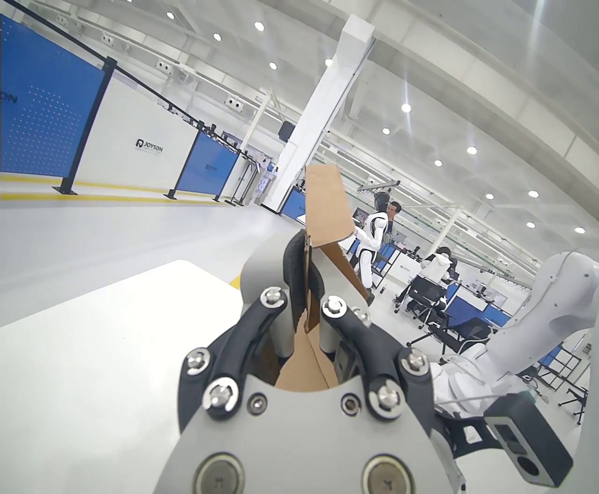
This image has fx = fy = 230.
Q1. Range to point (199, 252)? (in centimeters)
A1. It's roughly 225.1 centimeters from the lens.

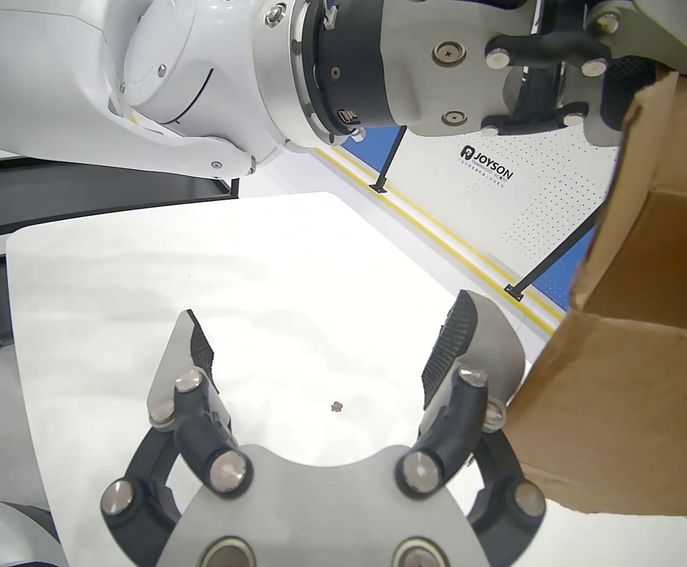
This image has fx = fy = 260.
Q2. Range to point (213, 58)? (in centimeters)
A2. It's roughly 12.9 centimeters from the lens.

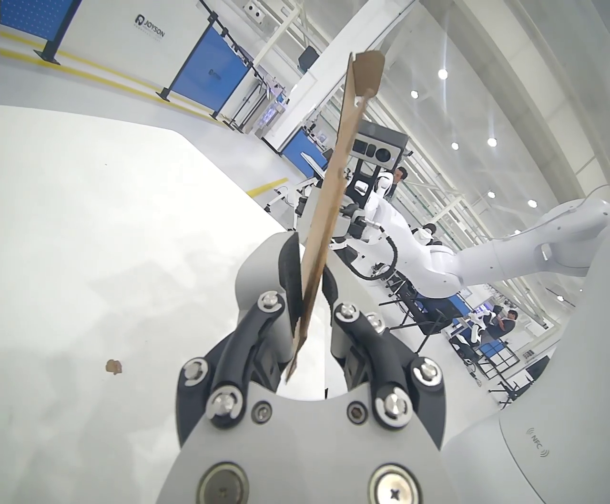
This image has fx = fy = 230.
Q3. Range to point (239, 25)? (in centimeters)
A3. It's roughly 441.2 centimeters from the lens.

